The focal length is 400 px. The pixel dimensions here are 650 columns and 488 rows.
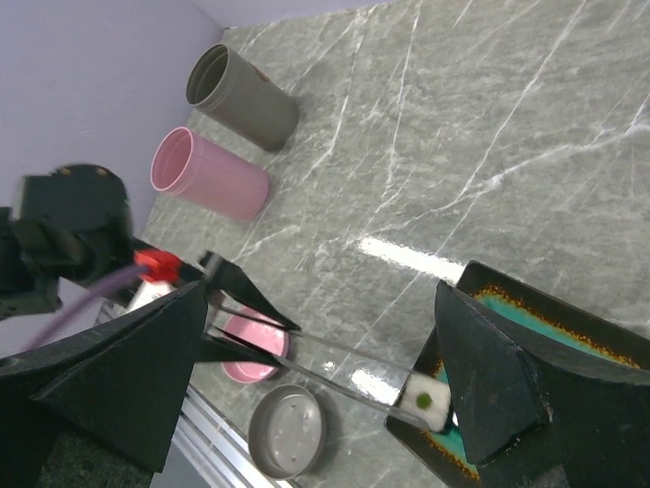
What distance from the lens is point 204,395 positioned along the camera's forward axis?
648 millimetres

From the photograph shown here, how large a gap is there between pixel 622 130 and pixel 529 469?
43.4 cm

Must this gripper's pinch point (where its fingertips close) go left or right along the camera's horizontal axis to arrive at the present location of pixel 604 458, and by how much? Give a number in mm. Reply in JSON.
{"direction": "right", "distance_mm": 46}

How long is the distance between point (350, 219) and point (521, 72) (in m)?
0.28

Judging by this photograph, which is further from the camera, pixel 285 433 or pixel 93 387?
pixel 285 433

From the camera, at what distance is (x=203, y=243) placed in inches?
29.96

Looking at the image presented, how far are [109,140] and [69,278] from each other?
0.64 metres

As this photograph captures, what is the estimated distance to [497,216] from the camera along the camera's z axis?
17.55 inches

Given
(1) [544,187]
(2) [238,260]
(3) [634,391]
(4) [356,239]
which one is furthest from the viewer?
(2) [238,260]

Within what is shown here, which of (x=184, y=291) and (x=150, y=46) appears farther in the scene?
(x=150, y=46)

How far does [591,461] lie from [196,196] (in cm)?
61.4

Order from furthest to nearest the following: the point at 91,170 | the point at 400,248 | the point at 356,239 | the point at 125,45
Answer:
the point at 125,45 → the point at 356,239 → the point at 400,248 → the point at 91,170

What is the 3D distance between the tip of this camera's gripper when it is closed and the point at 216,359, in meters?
0.21

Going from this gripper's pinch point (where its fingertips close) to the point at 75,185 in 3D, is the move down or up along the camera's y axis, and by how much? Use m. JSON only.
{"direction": "up", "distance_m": 0.057}

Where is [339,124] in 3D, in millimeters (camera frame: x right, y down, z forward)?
(11, -185, 629)

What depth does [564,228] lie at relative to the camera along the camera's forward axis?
0.40m

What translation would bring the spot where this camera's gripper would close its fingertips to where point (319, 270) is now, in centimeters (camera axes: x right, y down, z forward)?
(-1.3, 2.3, 42.5)

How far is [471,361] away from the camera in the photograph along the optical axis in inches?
4.23

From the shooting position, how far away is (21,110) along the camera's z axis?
729 mm

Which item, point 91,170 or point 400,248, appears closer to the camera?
point 91,170

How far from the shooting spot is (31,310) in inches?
12.06

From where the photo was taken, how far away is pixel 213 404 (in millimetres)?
631

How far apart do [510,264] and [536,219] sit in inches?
2.19

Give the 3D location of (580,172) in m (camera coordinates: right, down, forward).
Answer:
(0.255, -0.071, 0.407)

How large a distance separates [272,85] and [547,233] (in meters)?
0.47

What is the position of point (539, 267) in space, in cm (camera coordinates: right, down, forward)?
(21.2, 2.7, 40.6)

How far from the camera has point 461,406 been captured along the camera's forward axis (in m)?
0.12
